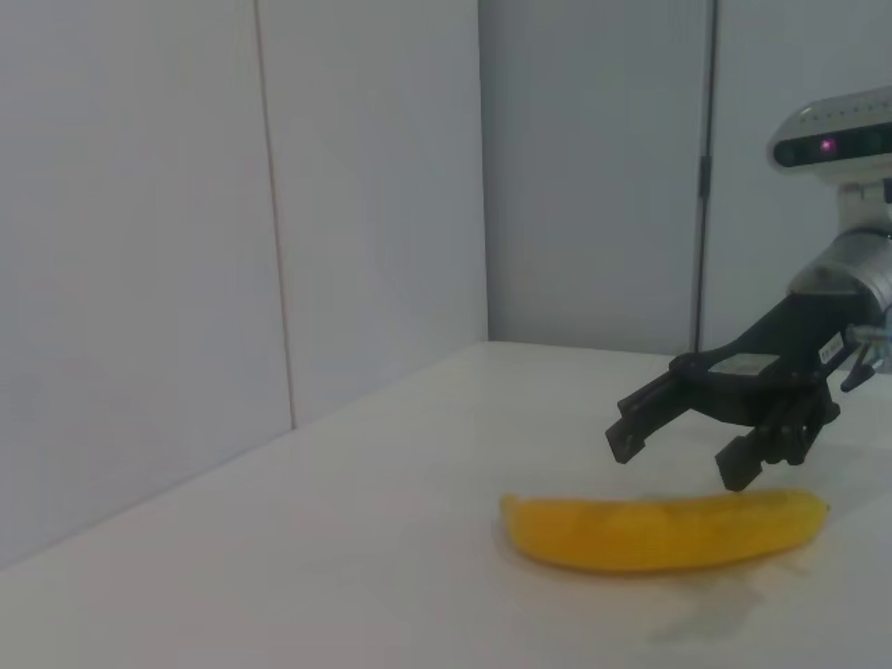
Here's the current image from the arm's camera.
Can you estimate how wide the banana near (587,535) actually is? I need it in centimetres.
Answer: Roughly 4.0 centimetres
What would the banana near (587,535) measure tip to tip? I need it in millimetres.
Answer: Roughly 178 millimetres
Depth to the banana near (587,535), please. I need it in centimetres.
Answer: Roughly 46.7 centimetres
